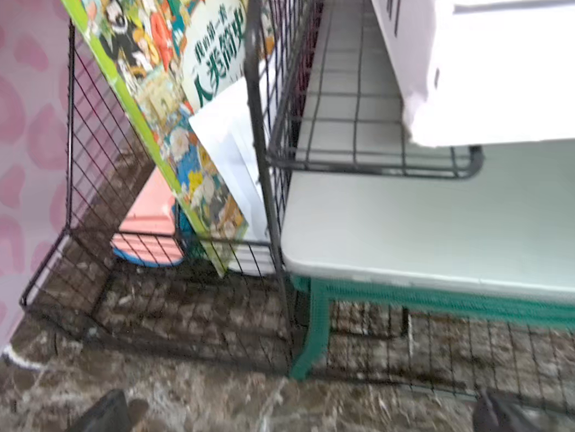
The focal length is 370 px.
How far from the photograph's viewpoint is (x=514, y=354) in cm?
27.2

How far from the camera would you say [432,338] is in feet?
0.939

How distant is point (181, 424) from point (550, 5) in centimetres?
30.3

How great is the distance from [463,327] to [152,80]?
10.91 inches

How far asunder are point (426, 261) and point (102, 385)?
0.900ft

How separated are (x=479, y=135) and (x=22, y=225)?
44.7 centimetres

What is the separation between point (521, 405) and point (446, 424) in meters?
0.053

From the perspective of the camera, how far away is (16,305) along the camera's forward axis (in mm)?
387

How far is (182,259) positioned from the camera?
1.098 feet

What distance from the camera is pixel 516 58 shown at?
78mm

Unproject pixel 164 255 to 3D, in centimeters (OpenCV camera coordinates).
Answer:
(-10.8, 3.2, 33.2)

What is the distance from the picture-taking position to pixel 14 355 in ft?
1.069

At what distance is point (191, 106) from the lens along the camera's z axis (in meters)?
0.254

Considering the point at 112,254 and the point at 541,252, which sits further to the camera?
the point at 112,254

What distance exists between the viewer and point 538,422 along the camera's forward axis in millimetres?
248

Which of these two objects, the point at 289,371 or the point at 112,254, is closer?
the point at 289,371

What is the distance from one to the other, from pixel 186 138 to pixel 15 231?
256 millimetres

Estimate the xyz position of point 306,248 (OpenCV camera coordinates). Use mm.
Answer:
(8, 12, 149)

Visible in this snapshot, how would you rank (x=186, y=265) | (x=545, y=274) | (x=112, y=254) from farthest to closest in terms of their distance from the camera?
1. (x=112, y=254)
2. (x=186, y=265)
3. (x=545, y=274)

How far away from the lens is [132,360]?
30.8cm

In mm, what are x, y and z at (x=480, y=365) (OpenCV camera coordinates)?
(143, 102, 271)

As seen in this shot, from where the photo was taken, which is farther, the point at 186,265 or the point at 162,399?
the point at 186,265

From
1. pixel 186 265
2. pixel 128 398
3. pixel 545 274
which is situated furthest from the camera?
pixel 186 265
